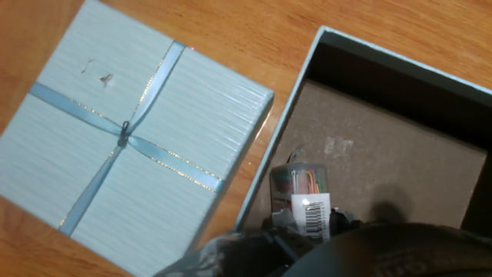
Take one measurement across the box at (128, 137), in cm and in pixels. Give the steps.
Real size ≈ 14.6 cm
Edge pixels: (72, 237), (181, 44)
Apparent size = √((181 - 72)² + (237 - 44)²) = 222 px
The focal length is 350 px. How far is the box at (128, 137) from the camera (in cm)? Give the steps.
Distance = focal length × real size / apparent size = 350 × 14.6 / 222 = 23.0 cm
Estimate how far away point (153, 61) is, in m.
0.240
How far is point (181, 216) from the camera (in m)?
0.226
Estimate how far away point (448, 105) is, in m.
0.219
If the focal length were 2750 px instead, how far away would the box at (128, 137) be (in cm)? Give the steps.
Distance = focal length × real size / apparent size = 2750 × 14.6 / 222 = 180.9 cm
